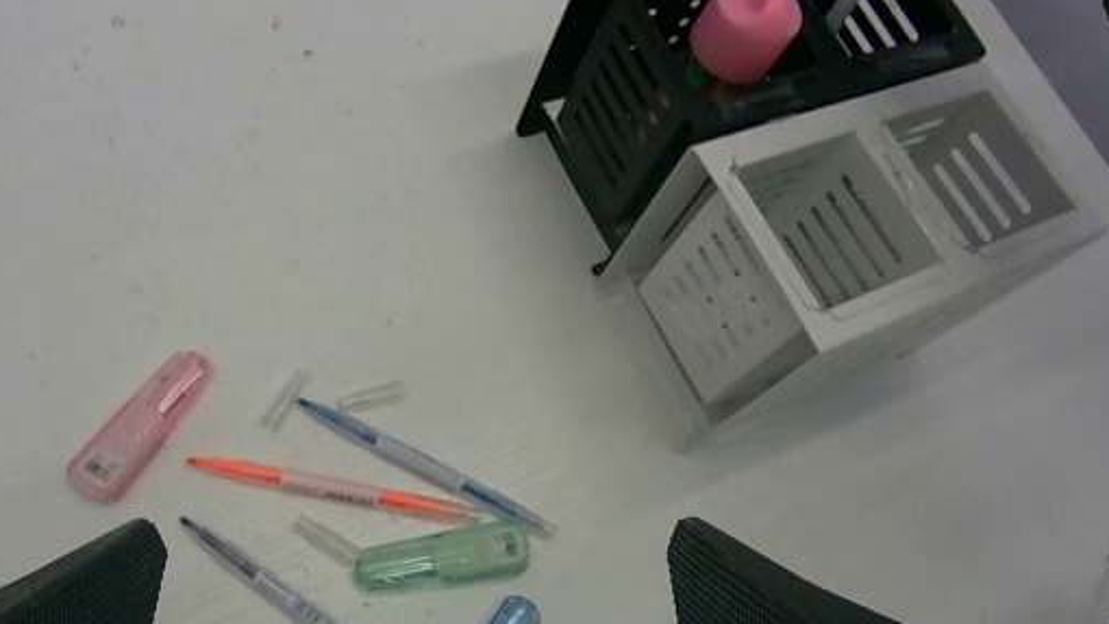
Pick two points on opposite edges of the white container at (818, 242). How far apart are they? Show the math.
Actual span: about 20.4 cm
Edge pixels: (650, 313), (1044, 145)
Span in pixels = sqrt((1044 - 650)^2 + (313 - 145)^2) = 428 px
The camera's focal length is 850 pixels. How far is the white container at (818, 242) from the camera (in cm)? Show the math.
Distance from the camera = focal length * actual span / span in pixels = 850 * 20.4 / 428 = 40.5 cm
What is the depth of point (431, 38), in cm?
52.3
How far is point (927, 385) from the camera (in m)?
0.512
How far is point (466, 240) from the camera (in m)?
0.479
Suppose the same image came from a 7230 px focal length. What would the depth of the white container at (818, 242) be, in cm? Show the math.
Distance from the camera = focal length * actual span / span in pixels = 7230 * 20.4 / 428 = 344.6 cm
